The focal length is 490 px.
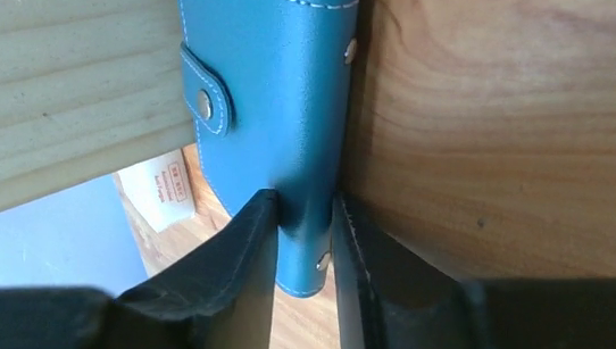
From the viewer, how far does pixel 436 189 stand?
114 mm

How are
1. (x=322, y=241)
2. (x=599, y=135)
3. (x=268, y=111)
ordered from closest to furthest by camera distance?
(x=599, y=135) < (x=268, y=111) < (x=322, y=241)

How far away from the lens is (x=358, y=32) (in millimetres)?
117

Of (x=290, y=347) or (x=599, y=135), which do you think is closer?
(x=599, y=135)

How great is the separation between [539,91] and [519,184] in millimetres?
20

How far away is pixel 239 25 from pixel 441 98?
0.053 m

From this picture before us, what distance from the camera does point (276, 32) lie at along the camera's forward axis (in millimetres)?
107

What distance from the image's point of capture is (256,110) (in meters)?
0.131

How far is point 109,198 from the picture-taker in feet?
2.051

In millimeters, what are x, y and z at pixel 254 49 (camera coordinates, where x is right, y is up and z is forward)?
(-13, 31, 119)

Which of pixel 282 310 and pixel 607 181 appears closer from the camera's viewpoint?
pixel 607 181

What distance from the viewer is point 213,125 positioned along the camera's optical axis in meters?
0.155

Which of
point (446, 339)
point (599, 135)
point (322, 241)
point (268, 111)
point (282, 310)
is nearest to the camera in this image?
point (446, 339)

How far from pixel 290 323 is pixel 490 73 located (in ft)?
0.572

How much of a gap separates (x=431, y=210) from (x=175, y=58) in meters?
0.103

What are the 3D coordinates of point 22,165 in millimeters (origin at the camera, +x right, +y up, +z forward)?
(-93, 3, 158)

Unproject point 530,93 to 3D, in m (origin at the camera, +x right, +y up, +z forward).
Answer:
(0.039, 0.014, 0.085)

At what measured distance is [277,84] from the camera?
0.116 m

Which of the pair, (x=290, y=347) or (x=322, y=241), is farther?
(x=290, y=347)

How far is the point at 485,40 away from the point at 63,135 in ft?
0.447

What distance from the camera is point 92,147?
0.169 metres

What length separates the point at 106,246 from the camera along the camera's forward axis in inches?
24.99

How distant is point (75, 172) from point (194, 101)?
5.0cm
